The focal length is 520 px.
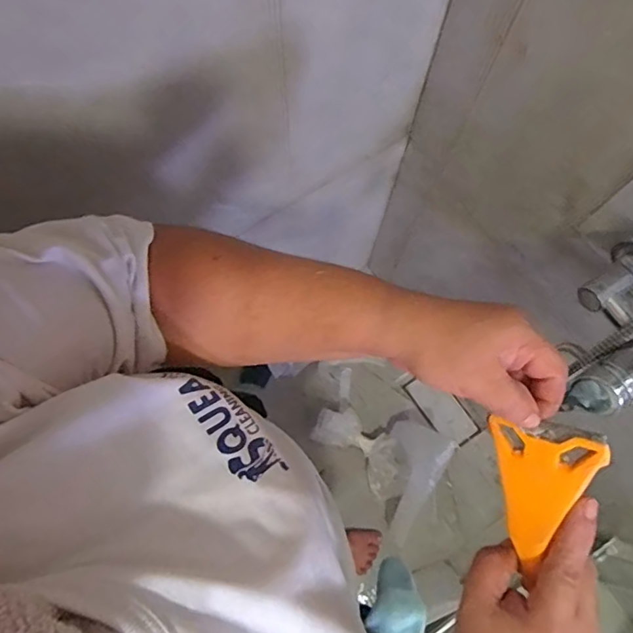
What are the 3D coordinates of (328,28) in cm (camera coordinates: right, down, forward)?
(1.1, -26.9, 48.9)

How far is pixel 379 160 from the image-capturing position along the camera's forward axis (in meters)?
0.815

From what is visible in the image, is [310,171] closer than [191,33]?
No

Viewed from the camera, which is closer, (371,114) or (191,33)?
(191,33)

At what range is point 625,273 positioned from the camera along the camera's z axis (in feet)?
1.681

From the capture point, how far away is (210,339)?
0.320m

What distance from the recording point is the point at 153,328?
1.014ft

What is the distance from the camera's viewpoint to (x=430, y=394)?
4.112ft

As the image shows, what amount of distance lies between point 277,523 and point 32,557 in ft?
0.382

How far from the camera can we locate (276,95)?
0.524 meters

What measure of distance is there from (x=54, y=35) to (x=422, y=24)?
0.386m

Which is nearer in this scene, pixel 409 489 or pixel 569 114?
pixel 569 114

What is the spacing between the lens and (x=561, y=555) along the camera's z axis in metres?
0.270

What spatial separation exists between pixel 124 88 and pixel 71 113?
44 mm

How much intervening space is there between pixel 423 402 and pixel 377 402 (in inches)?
4.34

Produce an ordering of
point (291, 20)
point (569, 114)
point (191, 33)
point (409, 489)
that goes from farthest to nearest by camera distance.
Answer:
point (409, 489), point (569, 114), point (291, 20), point (191, 33)

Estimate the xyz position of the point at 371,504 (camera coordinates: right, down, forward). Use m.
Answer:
(0.122, 0.420, 1.174)

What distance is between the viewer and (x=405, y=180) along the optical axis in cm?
88.7

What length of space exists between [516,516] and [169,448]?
18.9 cm

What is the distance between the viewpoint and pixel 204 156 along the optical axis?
55.1cm

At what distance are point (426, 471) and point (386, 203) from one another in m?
0.529

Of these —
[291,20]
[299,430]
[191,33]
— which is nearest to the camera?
[191,33]

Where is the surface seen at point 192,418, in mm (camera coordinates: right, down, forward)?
(-63, 52, 269)
